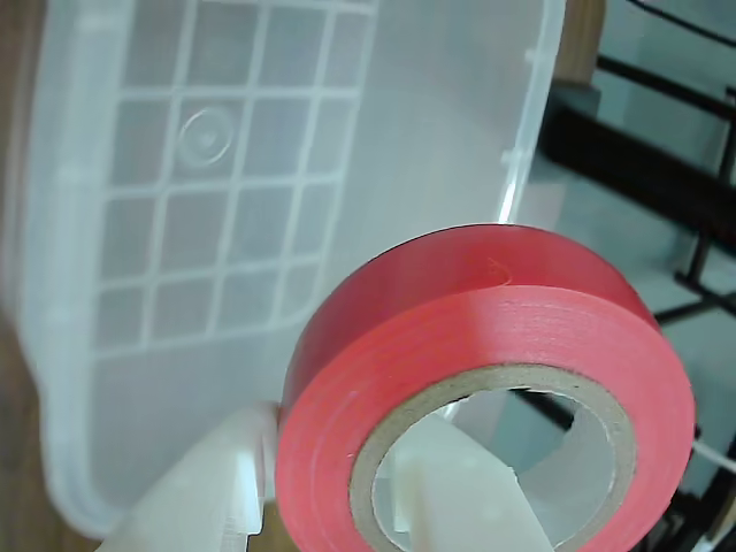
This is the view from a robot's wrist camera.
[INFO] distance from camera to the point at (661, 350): 0.092 m.
